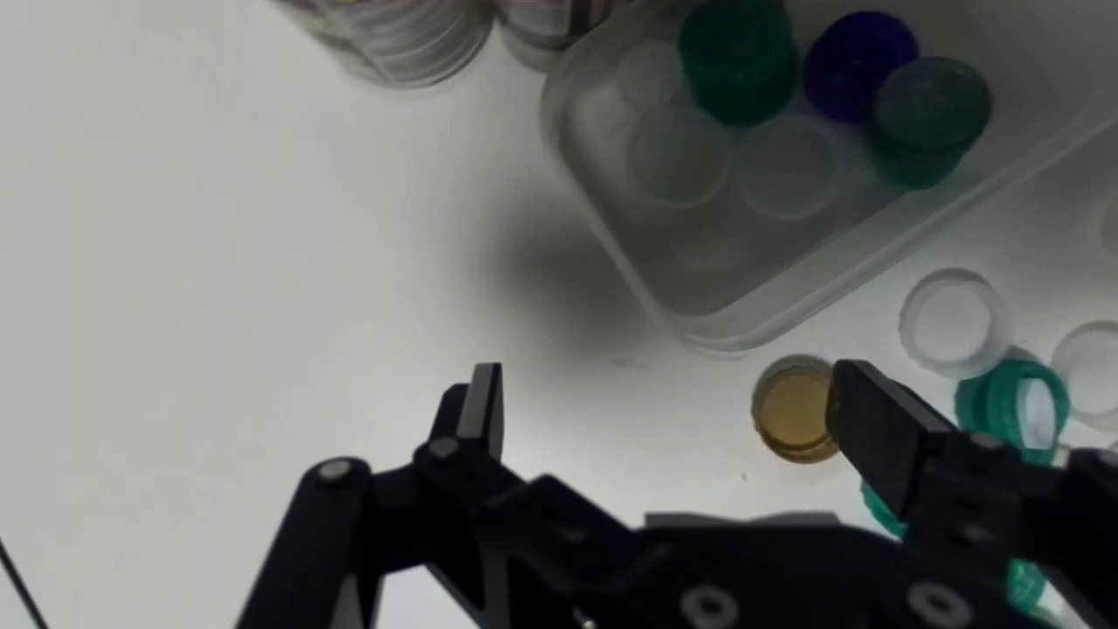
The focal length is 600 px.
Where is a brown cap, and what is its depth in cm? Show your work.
Location: (790, 411)
Opposite edges: (788, 356), (796, 462)
Size in pixels = √((796 − 788)² + (462 − 356)²) = 106 px
Real size ≈ 4.5 cm
Distance = focal length × real size ÷ size in pixels = 600 × 4.5 ÷ 106 = 25.5 cm
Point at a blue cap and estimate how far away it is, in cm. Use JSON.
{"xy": [860, 65], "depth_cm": 22.7}
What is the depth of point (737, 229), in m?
0.243
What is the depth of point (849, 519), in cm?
25.7
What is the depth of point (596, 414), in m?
0.252
